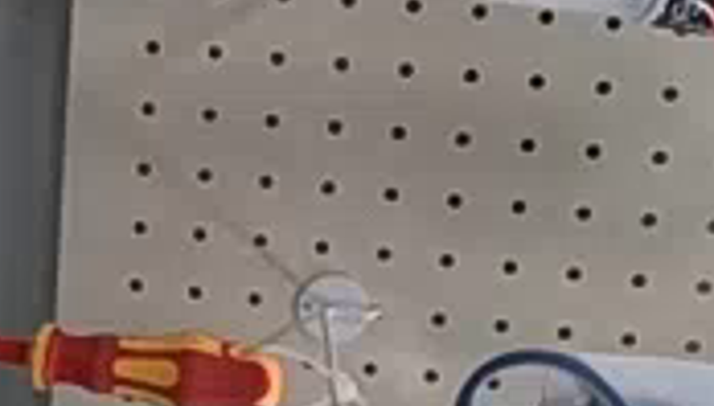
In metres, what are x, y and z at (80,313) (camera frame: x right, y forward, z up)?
(-0.136, 0.429, -0.055)

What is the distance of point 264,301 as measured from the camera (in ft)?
1.422

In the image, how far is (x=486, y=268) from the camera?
437 millimetres

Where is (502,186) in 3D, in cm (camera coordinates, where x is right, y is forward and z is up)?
(6.4, 42.7, 0.9)

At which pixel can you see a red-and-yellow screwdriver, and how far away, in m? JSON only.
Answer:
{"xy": [71, 358], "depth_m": 0.348}

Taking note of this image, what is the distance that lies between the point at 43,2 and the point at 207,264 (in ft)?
0.500

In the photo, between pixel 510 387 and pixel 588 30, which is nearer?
pixel 588 30

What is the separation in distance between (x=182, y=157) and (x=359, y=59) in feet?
0.306

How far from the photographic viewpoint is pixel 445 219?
42.9cm

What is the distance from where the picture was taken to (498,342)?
447 mm

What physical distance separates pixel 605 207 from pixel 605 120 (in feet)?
0.131

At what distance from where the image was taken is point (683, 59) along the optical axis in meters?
0.418

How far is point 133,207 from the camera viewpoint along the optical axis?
416 millimetres

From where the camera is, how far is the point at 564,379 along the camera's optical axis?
0.362m

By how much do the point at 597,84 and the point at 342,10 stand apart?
11.7cm

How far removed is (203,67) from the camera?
401 millimetres

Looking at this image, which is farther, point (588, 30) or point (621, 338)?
point (621, 338)

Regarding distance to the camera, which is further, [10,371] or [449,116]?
[10,371]
